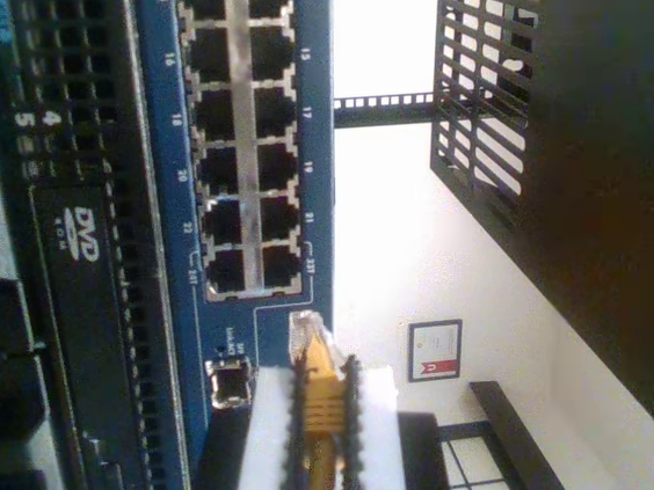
Question: From this vantage point, how far off is the port block at (240, 130)? In mm, please. No need to be exact. Say it as you would aloud.
Answer: one hundred sixty-nine millimetres

Question: Tell me how far into the scene the blue switch at (174, 198) sits, measured from the camera. In mm, please. No need to be exact. Say it as you would aloud.
Answer: one hundred seventy-two millimetres

Question: Check whether the distance from the camera to the spot at pixel (49, 121) exceeds 210 millimetres. Return a boolean.
Answer: false

Question: Figure out whether the spot at pixel (285, 300) or the spot at pixel (516, 415) is nearer the camera.
Answer: the spot at pixel (285, 300)

Question: I want to know how far the spot at pixel (57, 267) is from the camera. In mm, please. No need to be exact. Say it as you would aloud.
Answer: one hundred sixty-four millimetres

Question: Of the spot at pixel (462, 167) and the spot at pixel (190, 282), which is a longer way from the camera?
Answer: the spot at pixel (462, 167)

Question: how far away is the spot at pixel (315, 198) from the camera in this shot
In mm, please. No need to be exact. Say it as you would aloud.
Answer: one hundred eighty millimetres

